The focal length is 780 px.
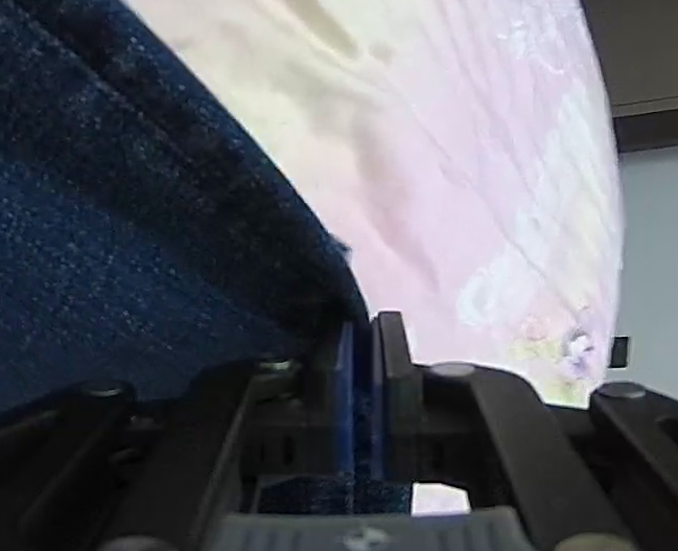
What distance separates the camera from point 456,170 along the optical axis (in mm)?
406

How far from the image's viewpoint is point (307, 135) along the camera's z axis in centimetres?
30.2

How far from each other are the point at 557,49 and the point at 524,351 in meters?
0.234

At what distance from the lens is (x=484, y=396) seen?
97mm

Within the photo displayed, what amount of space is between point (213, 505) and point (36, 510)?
1.7cm

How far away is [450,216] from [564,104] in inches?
8.85

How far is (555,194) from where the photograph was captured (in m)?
0.546

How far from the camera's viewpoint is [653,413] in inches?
3.45

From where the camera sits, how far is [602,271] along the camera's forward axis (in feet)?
2.155

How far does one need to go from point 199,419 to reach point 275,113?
0.212 meters

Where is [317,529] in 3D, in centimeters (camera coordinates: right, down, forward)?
(-0.2, 2.2, 6.4)

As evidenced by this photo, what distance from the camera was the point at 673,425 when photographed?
85 mm

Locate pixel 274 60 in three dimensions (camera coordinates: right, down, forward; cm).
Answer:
(-2.5, -7.9, 28.2)

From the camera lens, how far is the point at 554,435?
83 mm

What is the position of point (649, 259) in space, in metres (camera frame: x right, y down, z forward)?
(0.791, -0.023, 1.893)

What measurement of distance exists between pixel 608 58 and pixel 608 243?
1642mm

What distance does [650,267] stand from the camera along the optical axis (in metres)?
1.880
